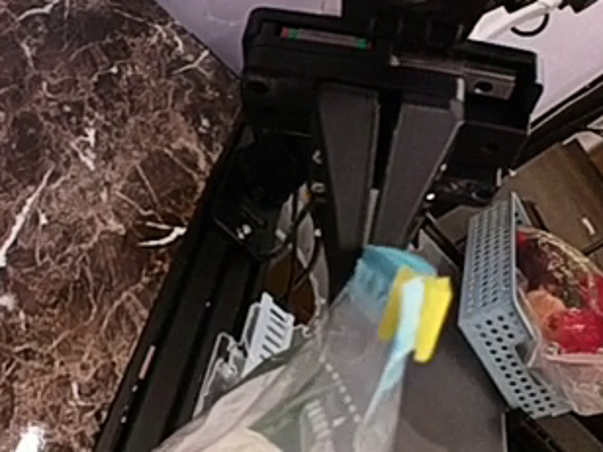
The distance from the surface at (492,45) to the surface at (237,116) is 0.512 metres.
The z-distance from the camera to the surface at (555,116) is 0.785 metres.
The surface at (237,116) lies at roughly 0.705 metres from the camera.
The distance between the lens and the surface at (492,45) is 0.214 metres.
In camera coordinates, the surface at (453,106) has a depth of 0.204 metres.
